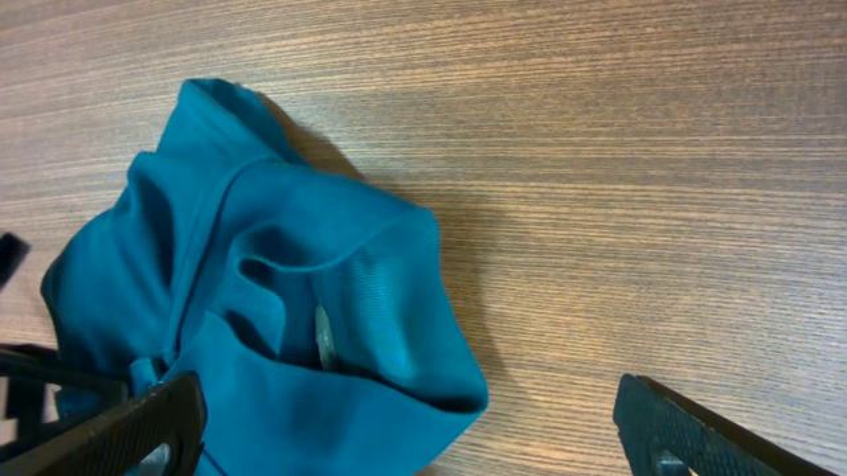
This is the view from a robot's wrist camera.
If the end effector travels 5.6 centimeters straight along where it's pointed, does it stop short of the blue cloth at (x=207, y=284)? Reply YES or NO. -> YES
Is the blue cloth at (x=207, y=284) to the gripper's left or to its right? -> left
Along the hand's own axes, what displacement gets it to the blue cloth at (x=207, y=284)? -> left by 10.8 centimeters, down by 4.1 centimeters, forward by 11.4 centimeters
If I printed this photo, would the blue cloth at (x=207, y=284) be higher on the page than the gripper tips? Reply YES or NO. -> YES
